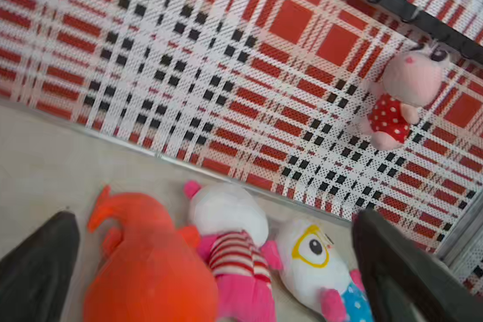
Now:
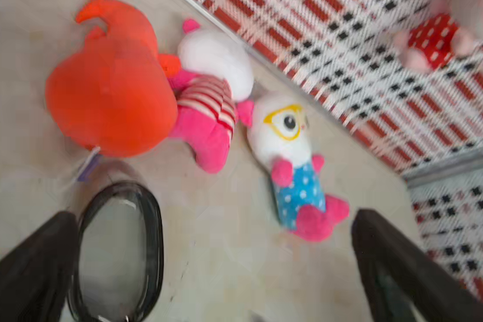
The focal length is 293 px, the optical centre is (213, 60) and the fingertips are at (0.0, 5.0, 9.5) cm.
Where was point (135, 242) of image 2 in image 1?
out of view
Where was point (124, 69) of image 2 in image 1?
[160, 262]
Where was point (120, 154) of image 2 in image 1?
out of view
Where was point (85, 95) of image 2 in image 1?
[135, 306]
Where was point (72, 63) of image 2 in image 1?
[102, 279]
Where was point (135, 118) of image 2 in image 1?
[187, 312]
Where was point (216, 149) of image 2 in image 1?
[264, 310]
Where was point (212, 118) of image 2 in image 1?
[249, 275]
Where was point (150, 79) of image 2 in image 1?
[185, 262]
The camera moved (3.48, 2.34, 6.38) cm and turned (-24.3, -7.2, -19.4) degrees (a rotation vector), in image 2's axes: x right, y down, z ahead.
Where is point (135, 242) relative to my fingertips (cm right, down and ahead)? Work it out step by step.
Match in image 1: out of view, so can't triangulate
Depth ~ 29.0 cm
Right of the camera ~ -7.7 cm
Down from the camera ~ 16.8 cm
From the fingertips = (right, down, depth) - fingertips = (-7.7, 16.8, 29.0) - (0.0, 5.0, 9.5) = (-7.7, 11.8, 19.5) cm
If I closed now, would that point be between the fingertips? no
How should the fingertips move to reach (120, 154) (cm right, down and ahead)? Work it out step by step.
Match in image 1: out of view, so can't triangulate
Depth ~ 26.3 cm
Right of the camera ~ -8.4 cm
Down from the camera ~ 7.8 cm
From the fingertips = (right, down, depth) - fingertips = (-8.4, 7.8, 26.3) - (0.0, 5.0, 9.5) = (-8.4, 2.8, 16.8) cm
If I closed now, would that point be between the fingertips? no
